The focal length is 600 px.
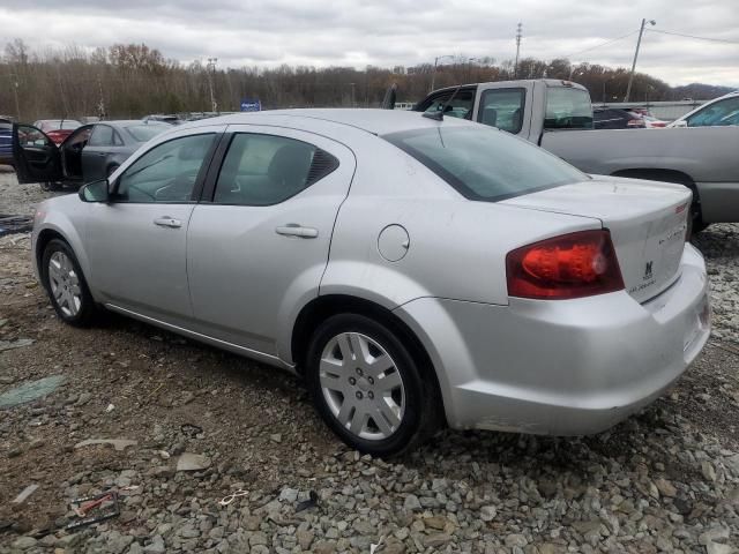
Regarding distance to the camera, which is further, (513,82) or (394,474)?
(513,82)

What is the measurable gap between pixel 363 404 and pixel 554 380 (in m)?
0.91

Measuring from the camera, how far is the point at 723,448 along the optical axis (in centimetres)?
280

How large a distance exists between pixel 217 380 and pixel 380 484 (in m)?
1.42

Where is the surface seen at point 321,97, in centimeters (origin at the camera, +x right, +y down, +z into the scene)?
(-557, -2087, 6988)

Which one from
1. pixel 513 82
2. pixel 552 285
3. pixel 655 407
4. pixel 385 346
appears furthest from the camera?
pixel 513 82

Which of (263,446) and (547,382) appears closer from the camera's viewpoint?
(547,382)

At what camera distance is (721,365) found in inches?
144

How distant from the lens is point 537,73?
56.8 metres

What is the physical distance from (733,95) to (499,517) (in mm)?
7708

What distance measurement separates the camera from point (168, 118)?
21.6 metres

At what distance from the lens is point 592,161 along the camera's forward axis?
6066 mm

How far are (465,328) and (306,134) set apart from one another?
1330mm

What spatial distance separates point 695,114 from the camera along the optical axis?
322 inches

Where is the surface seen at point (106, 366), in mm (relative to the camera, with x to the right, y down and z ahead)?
(-1669, 568, 3818)

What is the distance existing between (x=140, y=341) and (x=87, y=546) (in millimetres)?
2102

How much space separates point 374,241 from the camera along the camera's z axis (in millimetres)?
2500

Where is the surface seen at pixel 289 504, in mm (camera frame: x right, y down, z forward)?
(-333, 945, 2492)

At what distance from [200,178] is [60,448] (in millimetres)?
1554

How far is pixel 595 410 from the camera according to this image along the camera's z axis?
2143 mm

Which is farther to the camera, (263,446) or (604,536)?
(263,446)

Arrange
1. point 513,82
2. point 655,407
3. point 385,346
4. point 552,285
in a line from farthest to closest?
point 513,82, point 655,407, point 385,346, point 552,285

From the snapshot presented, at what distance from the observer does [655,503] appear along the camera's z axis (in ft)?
8.04
